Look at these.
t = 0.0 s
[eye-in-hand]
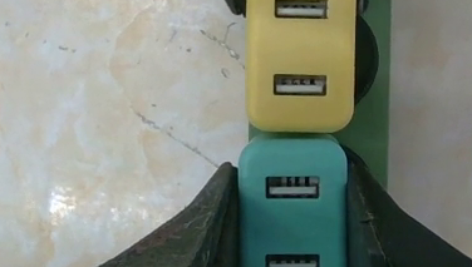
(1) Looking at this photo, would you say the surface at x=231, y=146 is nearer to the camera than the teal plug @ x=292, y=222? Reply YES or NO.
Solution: NO
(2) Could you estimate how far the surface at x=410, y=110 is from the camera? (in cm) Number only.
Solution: 20.1
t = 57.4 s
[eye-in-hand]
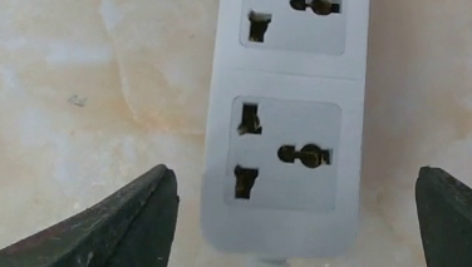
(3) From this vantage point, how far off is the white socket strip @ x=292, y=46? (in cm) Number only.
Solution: 16.9
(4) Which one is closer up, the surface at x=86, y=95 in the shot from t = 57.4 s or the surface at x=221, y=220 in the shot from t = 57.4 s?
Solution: surface at x=221, y=220 in the shot from t = 57.4 s
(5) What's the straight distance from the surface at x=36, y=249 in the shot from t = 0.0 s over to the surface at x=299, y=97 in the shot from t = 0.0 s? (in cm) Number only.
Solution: 14.6
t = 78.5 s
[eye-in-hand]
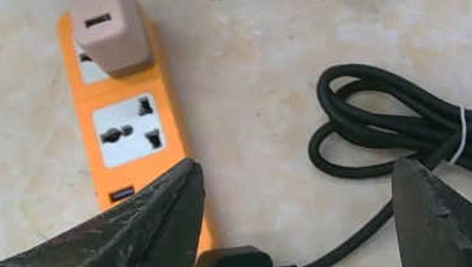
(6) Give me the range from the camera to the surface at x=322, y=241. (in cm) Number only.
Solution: 29.8
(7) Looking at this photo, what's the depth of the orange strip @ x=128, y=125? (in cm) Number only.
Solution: 29.8
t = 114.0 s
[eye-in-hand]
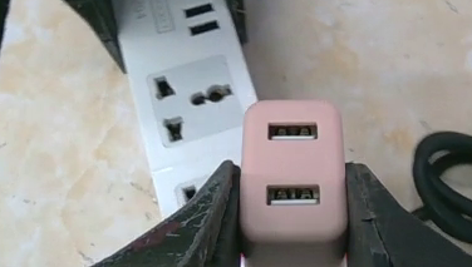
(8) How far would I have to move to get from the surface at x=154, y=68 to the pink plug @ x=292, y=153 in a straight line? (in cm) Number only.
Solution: 12.0
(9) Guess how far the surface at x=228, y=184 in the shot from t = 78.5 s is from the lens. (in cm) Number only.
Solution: 31.3
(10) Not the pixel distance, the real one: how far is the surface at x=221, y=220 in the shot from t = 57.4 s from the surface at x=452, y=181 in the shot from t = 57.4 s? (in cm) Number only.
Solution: 7.2
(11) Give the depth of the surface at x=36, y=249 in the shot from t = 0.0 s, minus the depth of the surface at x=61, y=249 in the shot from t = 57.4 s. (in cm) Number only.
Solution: 13.3
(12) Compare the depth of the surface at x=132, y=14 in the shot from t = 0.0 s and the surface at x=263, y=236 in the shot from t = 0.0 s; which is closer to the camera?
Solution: surface at x=263, y=236 in the shot from t = 0.0 s
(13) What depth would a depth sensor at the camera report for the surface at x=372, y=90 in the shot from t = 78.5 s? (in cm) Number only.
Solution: 31.5
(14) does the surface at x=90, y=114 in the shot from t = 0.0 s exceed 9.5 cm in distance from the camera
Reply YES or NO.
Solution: YES
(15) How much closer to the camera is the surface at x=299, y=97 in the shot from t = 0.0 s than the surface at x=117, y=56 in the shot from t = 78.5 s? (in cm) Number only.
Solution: 15.6
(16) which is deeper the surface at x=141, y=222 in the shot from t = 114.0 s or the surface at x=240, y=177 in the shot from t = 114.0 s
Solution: surface at x=141, y=222 in the shot from t = 114.0 s
